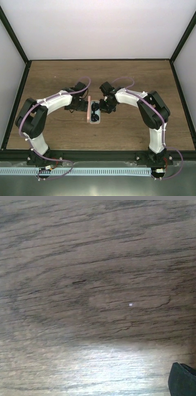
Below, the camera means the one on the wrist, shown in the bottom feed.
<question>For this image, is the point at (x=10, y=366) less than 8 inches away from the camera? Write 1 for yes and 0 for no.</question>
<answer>1</answer>
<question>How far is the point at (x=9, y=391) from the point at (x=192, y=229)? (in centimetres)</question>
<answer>14.8 centimetres</answer>
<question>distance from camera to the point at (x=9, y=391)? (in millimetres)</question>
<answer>122 millimetres</answer>
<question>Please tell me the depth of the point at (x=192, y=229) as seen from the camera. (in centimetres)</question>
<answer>11.1 centimetres</answer>
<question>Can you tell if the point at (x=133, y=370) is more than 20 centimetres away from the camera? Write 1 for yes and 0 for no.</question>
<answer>0</answer>
